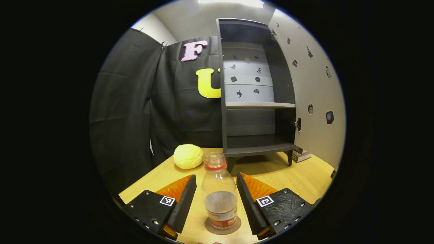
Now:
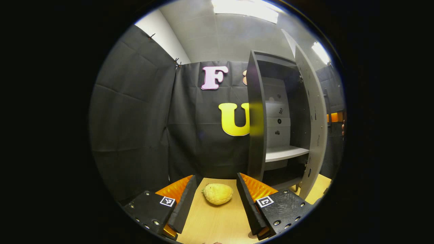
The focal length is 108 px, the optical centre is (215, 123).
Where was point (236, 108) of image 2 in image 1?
[213, 72]
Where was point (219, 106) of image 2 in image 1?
[197, 72]
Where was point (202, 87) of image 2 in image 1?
[182, 59]
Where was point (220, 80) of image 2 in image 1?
[199, 51]
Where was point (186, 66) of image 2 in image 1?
[170, 46]
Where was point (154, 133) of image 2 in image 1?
[138, 104]
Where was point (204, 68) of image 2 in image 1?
[185, 44]
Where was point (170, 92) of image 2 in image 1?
[155, 67]
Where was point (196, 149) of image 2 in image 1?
[174, 115]
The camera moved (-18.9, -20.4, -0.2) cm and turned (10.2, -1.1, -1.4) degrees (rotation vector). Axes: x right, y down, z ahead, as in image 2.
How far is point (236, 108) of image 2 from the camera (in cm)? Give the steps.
Same point in image 1: (213, 72)
Lens distortion: too large to triangulate
Depth ≈ 100.2 cm
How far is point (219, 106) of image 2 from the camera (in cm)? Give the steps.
Same point in image 1: (197, 72)
Lens distortion: too large to triangulate
Depth ≈ 101.7 cm
